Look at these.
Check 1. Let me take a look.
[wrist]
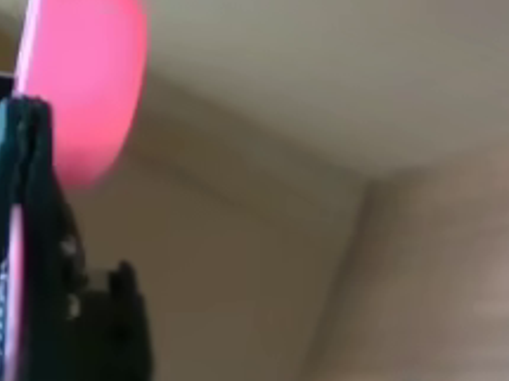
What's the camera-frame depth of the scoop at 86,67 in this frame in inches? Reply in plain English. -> It's about 7.1 in away.
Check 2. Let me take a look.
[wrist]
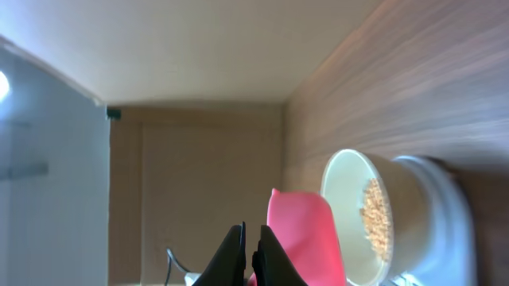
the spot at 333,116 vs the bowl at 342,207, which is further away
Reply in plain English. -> The spot at 333,116 sits farther back.
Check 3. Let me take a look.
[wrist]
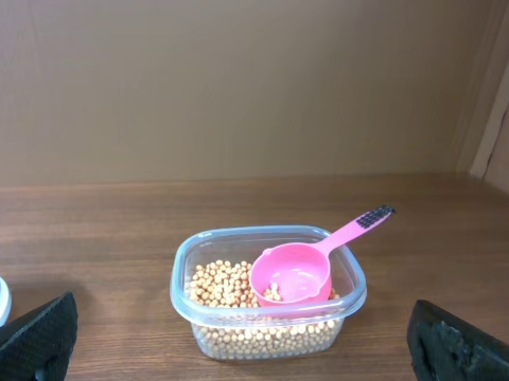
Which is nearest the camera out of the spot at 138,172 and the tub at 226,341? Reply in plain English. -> Should be the tub at 226,341.
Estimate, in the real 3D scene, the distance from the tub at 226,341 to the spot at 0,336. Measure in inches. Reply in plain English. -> Straight line: 8.6 in.
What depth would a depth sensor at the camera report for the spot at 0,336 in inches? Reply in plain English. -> About 2.6 in.
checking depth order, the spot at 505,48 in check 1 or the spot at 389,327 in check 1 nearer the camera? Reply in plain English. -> I'd say the spot at 505,48 in check 1.
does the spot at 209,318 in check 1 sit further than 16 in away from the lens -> Yes
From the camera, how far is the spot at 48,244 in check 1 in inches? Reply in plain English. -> The camera is 6.7 in from the spot at 48,244 in check 1.
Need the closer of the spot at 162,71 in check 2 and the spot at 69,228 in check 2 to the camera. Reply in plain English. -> the spot at 162,71 in check 2
